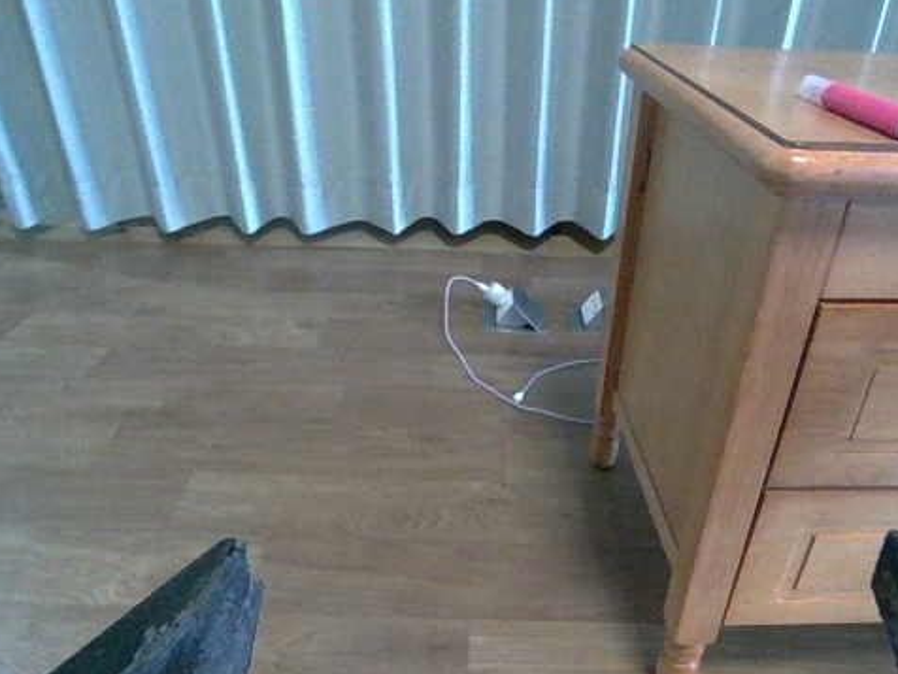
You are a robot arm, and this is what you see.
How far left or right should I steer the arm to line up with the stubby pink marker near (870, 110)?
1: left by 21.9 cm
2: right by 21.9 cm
2: right by 21.9 cm
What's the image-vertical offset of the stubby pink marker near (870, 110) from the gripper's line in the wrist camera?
Up by 0.5 cm.
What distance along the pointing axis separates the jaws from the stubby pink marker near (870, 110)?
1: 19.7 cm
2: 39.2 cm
2: 39.2 cm
